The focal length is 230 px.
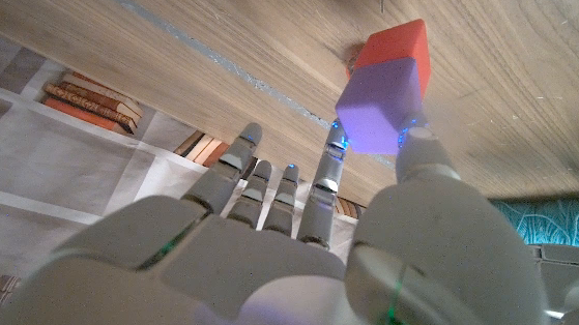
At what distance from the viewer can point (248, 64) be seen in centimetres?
33.1

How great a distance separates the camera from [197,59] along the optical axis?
0.350 m

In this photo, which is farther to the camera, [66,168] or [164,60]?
[66,168]

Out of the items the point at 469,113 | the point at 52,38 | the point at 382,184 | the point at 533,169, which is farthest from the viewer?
the point at 382,184

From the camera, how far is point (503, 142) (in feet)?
1.050

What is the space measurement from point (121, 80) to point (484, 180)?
0.701 m

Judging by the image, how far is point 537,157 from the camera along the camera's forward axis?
0.329m

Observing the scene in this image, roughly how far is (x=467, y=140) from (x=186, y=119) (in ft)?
1.734

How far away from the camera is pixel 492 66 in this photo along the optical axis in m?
0.233

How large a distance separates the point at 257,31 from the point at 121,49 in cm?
23.5

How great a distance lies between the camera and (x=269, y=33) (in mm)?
279

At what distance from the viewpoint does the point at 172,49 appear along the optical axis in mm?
347

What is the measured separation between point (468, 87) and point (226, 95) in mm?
349

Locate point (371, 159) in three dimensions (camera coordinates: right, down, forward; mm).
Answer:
(169, -4, 463)

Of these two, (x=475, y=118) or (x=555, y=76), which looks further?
(x=475, y=118)

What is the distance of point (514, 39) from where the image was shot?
20.7 cm

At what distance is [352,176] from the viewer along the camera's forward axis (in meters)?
0.557

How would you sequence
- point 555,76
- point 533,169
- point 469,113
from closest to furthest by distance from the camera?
point 555,76
point 469,113
point 533,169

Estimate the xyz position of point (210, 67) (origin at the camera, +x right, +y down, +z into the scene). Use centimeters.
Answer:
(-11.4, -12.8, 35.8)

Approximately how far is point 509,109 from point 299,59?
0.874 feet

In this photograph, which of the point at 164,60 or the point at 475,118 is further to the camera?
the point at 164,60

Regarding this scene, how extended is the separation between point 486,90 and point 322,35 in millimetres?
199

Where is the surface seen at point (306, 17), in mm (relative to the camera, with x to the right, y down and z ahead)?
(18, -140, 248)
